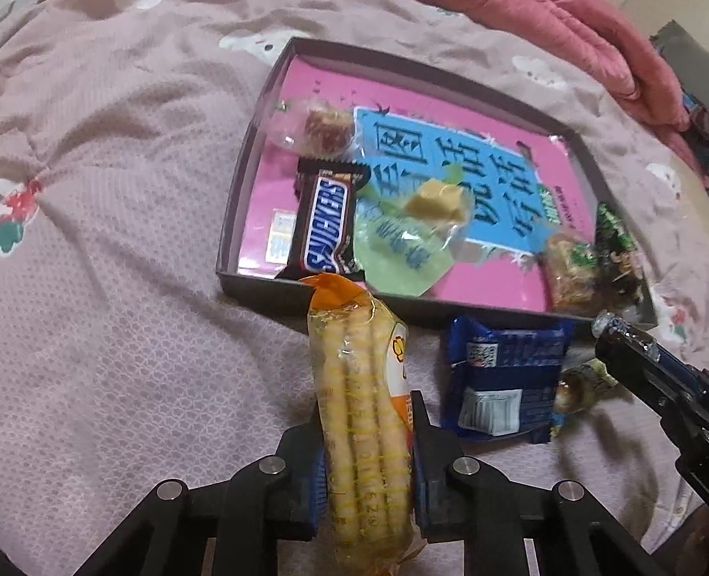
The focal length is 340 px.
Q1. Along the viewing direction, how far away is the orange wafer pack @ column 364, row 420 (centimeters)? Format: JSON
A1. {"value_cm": 8.2}

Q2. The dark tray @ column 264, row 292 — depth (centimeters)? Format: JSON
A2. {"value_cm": 13.3}

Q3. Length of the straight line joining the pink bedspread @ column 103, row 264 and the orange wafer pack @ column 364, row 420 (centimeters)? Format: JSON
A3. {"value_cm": 13.4}

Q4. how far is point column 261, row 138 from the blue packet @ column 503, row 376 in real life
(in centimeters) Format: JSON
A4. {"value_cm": 18.6}

